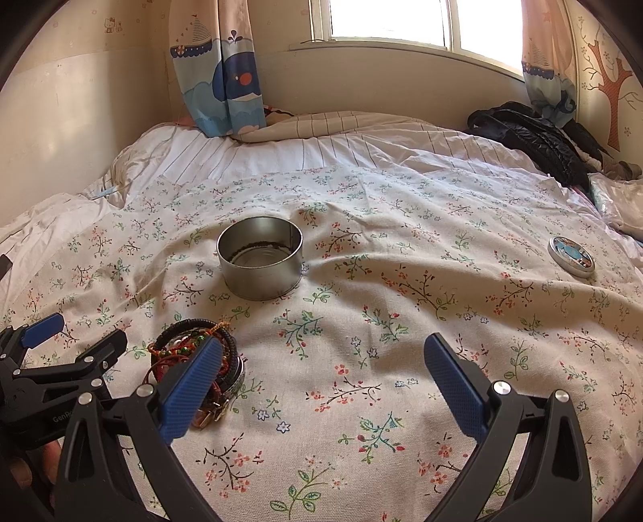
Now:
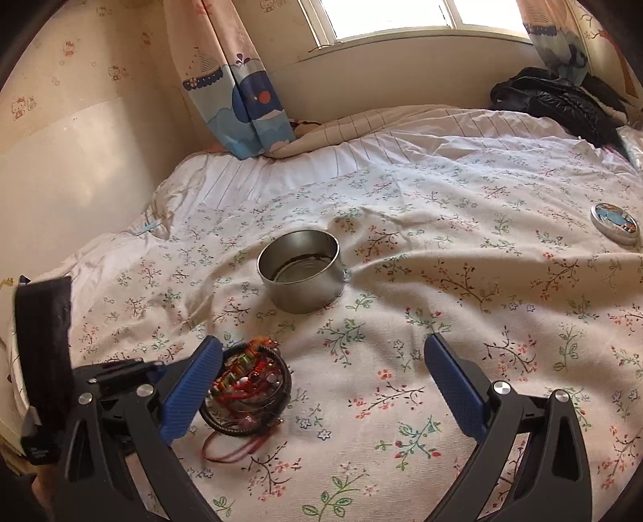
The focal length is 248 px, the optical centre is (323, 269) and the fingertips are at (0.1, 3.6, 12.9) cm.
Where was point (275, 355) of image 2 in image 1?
[231, 341]
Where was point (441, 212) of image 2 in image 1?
[404, 220]
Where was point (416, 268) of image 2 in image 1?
[377, 269]
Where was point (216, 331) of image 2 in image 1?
[166, 309]
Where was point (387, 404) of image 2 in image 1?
[346, 399]
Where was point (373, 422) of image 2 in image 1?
[334, 416]
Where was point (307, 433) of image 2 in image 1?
[265, 424]
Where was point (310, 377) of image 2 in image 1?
[266, 367]
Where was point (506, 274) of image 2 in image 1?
[464, 286]
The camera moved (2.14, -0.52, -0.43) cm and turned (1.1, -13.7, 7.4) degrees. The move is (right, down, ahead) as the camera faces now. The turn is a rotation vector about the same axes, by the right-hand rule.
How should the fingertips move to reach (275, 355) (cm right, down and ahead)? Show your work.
Match in image 1: (231, 341)
Lens distortion: too large to triangulate
Estimated depth ≈ 21.1 cm
Right of the camera ≈ -4.3 cm
Down from the camera ≈ 7.7 cm
From the fingertips = (right, down, depth) - fingertips = (-4.3, 7.7, 21.1) - (0.1, 3.6, 12.9) = (-4.4, 4.1, 8.2) cm
Between the fingers? no
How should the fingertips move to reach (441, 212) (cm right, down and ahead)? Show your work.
Match in image 1: (404, 220)
Lens distortion: too large to triangulate
Estimated depth ≈ 30.2 cm
Right of the camera ≈ 16.0 cm
Down from the camera ≈ -7.7 cm
From the fingertips = (right, down, depth) - fingertips = (16.0, -7.7, 30.2) - (0.1, 3.6, 12.9) = (15.9, -11.3, 17.3) cm
Between the fingers? no
